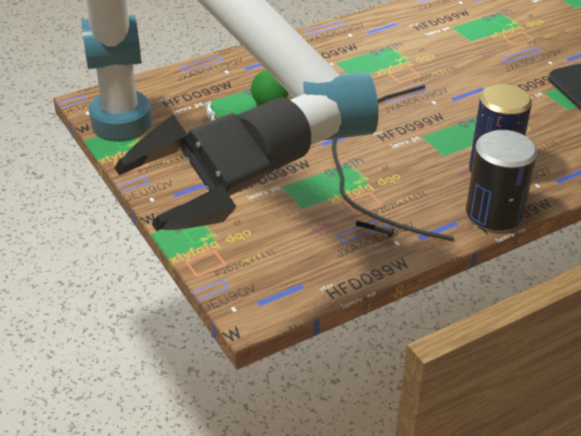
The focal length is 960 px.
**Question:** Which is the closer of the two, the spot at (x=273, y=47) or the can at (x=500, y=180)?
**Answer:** the spot at (x=273, y=47)

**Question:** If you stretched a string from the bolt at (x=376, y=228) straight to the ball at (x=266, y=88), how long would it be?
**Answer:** 0.30 m

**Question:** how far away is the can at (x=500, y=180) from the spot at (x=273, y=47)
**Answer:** 0.34 m

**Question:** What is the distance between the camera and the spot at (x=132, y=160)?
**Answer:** 0.87 m

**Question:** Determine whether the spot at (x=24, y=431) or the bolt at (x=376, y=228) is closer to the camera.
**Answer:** the bolt at (x=376, y=228)

